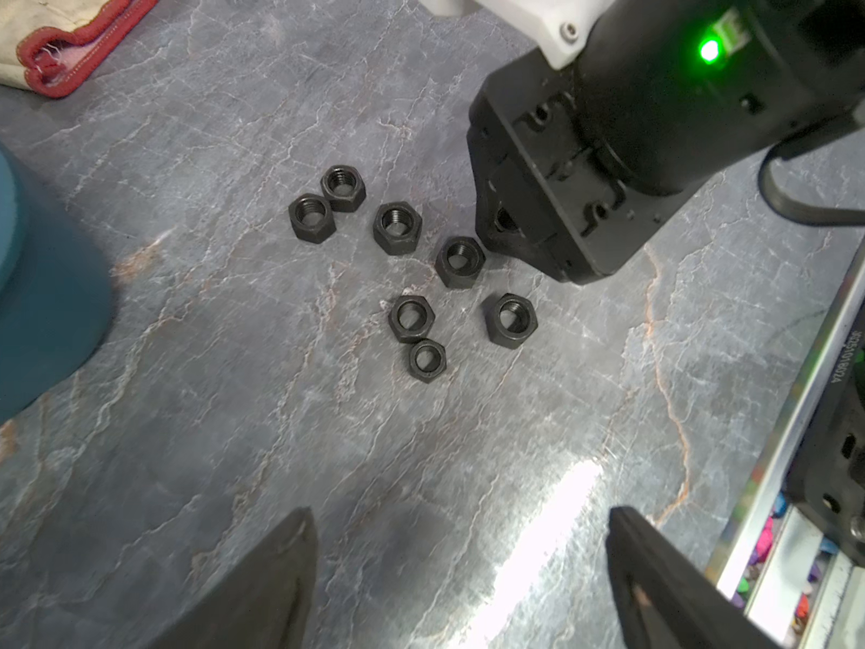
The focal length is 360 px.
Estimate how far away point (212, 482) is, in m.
0.15
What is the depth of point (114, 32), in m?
0.21
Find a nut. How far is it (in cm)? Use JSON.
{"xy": [397, 222], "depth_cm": 20.6}
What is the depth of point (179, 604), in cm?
14.1
